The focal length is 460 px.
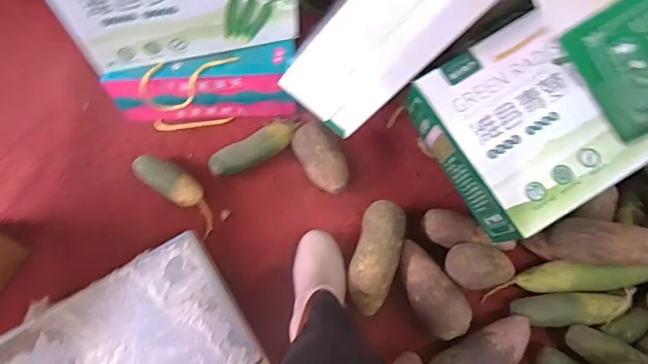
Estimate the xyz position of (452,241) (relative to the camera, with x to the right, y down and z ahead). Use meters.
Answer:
(0.223, 0.104, 0.793)

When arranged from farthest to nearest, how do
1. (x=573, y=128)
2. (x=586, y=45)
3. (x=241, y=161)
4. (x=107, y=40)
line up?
(x=241, y=161)
(x=107, y=40)
(x=573, y=128)
(x=586, y=45)

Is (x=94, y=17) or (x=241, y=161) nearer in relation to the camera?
(x=94, y=17)

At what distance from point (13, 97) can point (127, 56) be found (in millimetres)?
348

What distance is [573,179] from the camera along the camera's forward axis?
0.63 metres

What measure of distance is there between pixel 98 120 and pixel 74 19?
0.850ft

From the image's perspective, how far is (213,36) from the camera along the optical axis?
785 millimetres

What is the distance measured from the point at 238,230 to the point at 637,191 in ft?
2.41

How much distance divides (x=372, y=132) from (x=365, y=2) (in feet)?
1.02

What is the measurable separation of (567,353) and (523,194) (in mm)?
331

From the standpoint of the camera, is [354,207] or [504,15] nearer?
[504,15]

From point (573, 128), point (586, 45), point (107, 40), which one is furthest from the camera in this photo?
point (107, 40)

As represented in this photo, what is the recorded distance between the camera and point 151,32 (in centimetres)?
74.3

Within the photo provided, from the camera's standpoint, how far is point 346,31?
0.66 meters

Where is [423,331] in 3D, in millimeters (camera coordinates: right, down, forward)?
(169, 254, 777)

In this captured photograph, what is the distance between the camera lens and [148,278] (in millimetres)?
699

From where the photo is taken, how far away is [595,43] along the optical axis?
37.2 centimetres

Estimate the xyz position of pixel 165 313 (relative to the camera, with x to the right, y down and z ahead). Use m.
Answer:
(-0.234, 0.194, 0.676)

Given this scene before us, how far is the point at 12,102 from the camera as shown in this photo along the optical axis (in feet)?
3.05

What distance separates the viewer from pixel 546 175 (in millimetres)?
637

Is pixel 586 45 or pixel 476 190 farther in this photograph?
pixel 476 190

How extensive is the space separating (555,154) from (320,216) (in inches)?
15.73

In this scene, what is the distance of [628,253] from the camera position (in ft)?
2.32
